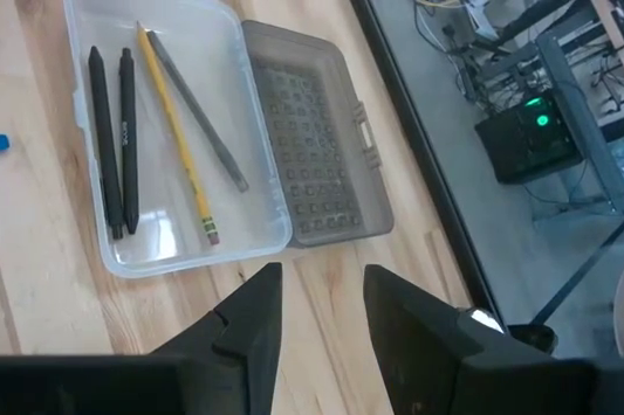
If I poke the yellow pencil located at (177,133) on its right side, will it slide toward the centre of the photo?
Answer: no
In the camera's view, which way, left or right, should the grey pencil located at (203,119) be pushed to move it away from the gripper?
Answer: left
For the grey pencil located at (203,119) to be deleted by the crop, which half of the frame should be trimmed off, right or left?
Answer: left
